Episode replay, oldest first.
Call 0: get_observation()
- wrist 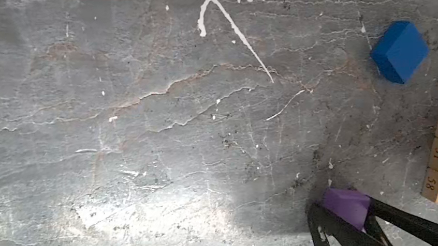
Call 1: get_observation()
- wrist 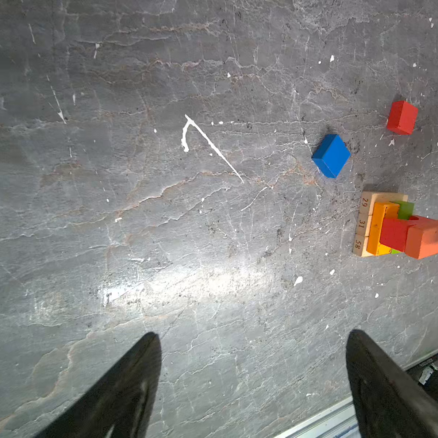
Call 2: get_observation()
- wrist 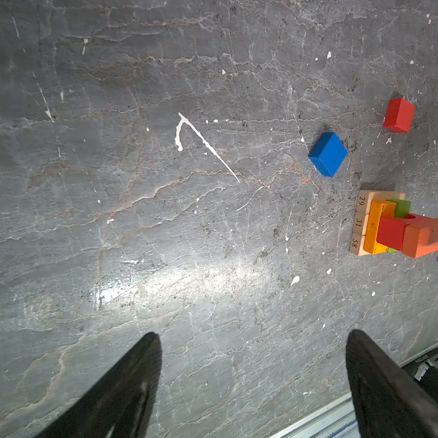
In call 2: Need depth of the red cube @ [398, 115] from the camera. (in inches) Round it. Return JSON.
{"value_in": 11}
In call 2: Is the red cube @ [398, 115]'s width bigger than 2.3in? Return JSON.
{"value": false}
